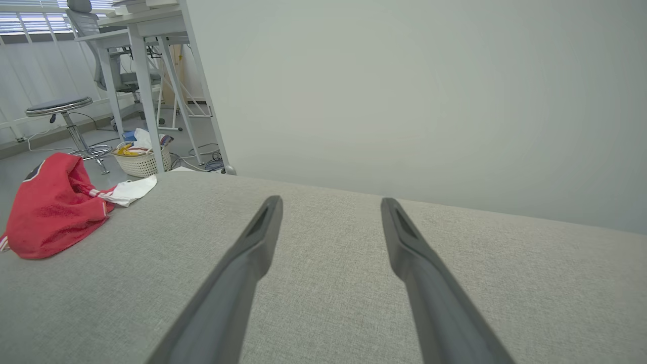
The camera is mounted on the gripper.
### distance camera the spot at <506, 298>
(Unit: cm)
25.5cm

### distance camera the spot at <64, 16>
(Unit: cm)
213.9cm

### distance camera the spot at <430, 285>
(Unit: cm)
7.0cm

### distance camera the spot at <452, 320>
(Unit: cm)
6.0cm

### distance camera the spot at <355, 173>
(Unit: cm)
69.4cm

